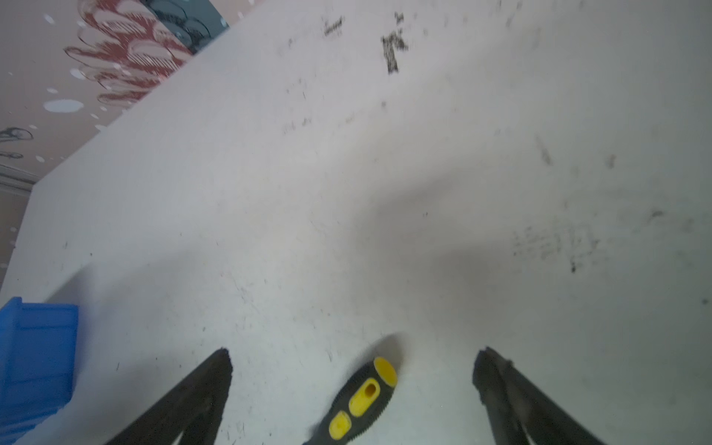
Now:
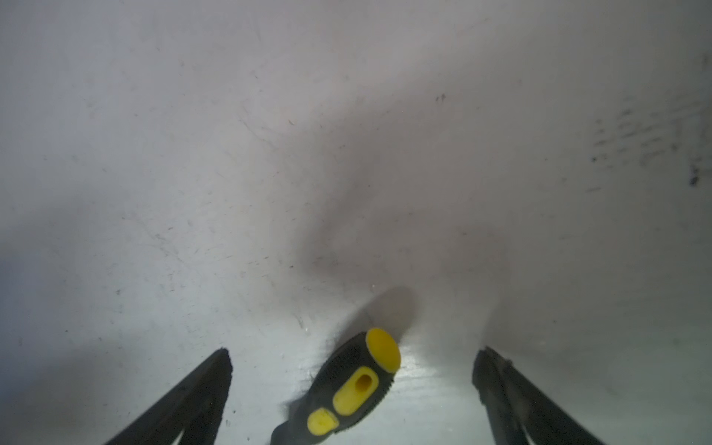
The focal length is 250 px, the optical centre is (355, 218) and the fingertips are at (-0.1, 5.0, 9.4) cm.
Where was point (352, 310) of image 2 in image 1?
[367, 348]
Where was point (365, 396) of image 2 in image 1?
[371, 400]
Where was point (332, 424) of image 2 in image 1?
[347, 425]
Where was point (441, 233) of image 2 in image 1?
[425, 295]
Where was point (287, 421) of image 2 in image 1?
[311, 438]
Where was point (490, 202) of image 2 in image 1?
[454, 276]
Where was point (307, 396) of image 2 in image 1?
[330, 411]
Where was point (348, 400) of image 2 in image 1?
[359, 403]
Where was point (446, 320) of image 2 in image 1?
[430, 357]
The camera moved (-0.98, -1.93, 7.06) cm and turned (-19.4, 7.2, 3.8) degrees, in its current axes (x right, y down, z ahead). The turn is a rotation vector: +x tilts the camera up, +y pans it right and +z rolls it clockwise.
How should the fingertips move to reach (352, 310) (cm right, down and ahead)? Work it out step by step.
Same point in image 1: (367, 348)
Lens distortion: small, but non-square pixels can throw off triangulation
Depth ≈ 12.1 cm
Right of the camera ≈ -0.1 cm
Down from the camera ≈ 4.2 cm
From the fingertips = (right, down, depth) − fingertips = (-0.1, 4.2, 12.1) − (-0.1, 5.0, 9.4) = (0.0, -0.8, 2.7) cm
Is that point where the fingertips would close? no
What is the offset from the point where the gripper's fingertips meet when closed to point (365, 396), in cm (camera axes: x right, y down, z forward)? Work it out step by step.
Same point in image 1: (371, 400)
Lens distortion: small
Without the rotation = (371, 400) rotated by (19.4, -7.2, -3.8) degrees = (347, 292)
Disparity in y = 292 − 396 = -104 px
Pixels from centre = 292 − 218 = 74 px
Depth = (focal length × move down − pixels from centre × move ahead) ÷ disparity = (250 × (-1.93) − 74 × 7.06) ÷ (-104) = (-482.5 − 522.44) ÷ (-104) = -1004.94 ÷ (-104) = 9.7 cm
Right of the camera ≈ 0.4 cm
Down from the camera ≈ 6.5 cm
From the fingertips = (right, down, depth) − fingertips = (0.4, 6.5, 9.7) − (-0.1, 5.0, 9.4) = (0.5, 1.5, 0.3) cm
Is that point where the fingertips would close? maybe
